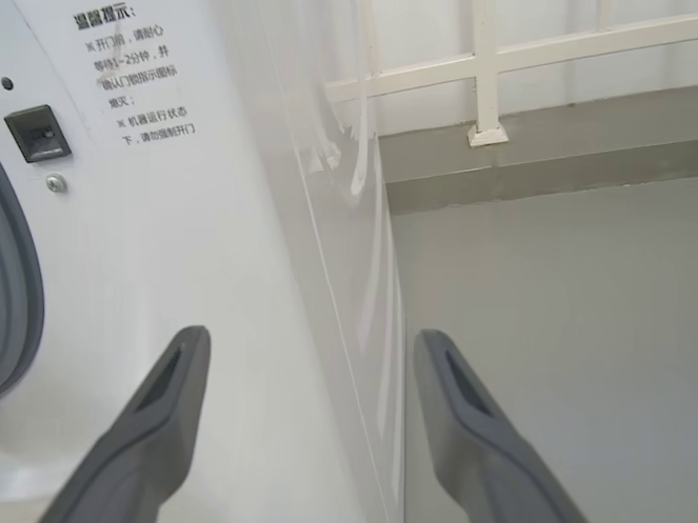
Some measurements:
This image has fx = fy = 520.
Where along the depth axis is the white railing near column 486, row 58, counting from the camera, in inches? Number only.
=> 34.7
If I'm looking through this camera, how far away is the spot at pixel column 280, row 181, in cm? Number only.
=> 19.8
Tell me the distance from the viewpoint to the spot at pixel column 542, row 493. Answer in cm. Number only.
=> 7.2
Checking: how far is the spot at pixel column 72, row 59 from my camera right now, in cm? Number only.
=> 16.1
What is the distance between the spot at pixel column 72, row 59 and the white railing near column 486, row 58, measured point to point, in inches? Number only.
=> 32.8
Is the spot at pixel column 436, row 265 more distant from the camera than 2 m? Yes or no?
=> No.
